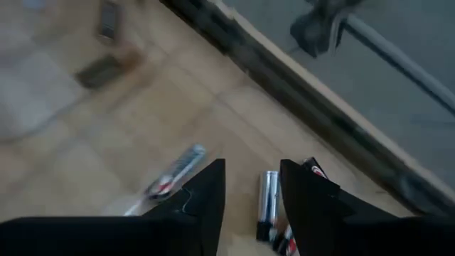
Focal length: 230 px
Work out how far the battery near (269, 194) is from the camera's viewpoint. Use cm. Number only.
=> 17.1
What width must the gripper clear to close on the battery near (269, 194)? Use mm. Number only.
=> 14
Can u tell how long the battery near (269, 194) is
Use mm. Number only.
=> 50
